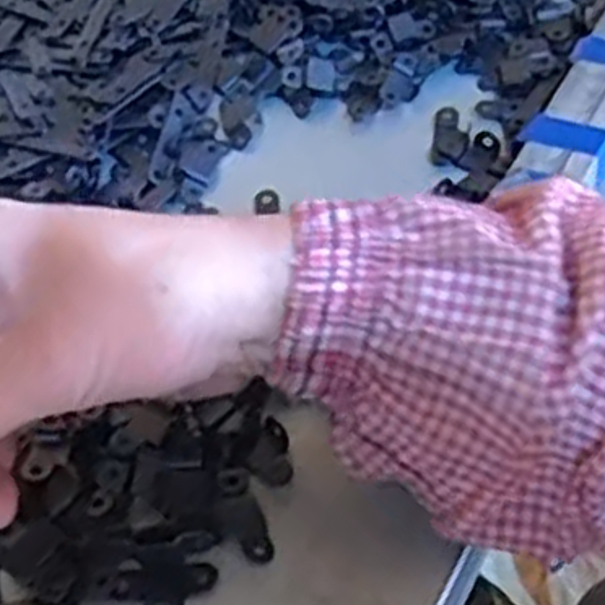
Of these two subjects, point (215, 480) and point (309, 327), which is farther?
point (215, 480)

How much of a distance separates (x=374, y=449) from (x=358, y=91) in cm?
21.8

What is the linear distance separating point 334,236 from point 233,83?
221 millimetres

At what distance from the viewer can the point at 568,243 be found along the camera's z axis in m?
0.315

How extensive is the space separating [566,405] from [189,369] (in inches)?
4.09

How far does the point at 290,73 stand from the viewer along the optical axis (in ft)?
1.624

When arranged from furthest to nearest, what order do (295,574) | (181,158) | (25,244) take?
(181,158) → (295,574) → (25,244)

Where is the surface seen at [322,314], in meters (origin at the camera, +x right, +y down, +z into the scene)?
(0.006, 0.003, 0.308)

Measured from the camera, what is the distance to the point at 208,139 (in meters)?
0.487

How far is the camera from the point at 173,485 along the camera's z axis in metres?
0.371

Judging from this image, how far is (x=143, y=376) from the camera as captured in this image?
30.8cm

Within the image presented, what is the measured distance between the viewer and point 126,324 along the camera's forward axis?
29.8cm

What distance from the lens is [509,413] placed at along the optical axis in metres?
0.301

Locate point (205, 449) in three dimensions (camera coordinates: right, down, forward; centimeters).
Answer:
(-3.3, 5.0, 37.9)

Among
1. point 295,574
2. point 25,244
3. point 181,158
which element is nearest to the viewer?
point 25,244

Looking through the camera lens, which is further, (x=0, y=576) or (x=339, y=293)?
(x=0, y=576)

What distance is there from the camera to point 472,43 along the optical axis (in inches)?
19.99

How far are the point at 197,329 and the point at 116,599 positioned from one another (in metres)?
0.104

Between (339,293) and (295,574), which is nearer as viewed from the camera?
(339,293)

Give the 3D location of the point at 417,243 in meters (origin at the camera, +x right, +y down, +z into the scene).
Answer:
(0.032, -0.016, 0.308)

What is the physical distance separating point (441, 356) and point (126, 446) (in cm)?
12.8

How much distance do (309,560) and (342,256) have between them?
4.28 inches

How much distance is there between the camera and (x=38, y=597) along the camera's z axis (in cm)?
35.7
